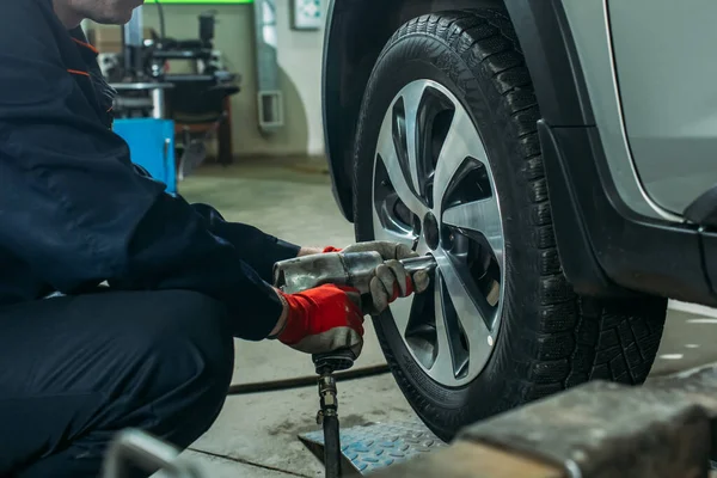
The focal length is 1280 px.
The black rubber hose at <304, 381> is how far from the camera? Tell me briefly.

Somewhere near 8.7 feet.

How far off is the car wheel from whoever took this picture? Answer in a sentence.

It's about 6.7 feet away.

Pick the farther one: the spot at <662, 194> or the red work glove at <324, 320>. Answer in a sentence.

The red work glove at <324, 320> sits farther back.

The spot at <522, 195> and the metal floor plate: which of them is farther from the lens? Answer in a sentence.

The metal floor plate is further away.

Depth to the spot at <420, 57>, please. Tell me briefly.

6.9 feet.

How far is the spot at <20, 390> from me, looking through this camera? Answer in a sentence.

I'd say 5.8 feet.

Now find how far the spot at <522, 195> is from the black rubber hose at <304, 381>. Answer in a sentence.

I get 3.0 feet.

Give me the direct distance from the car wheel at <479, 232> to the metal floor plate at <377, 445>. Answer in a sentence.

The distance is about 1.5 feet.

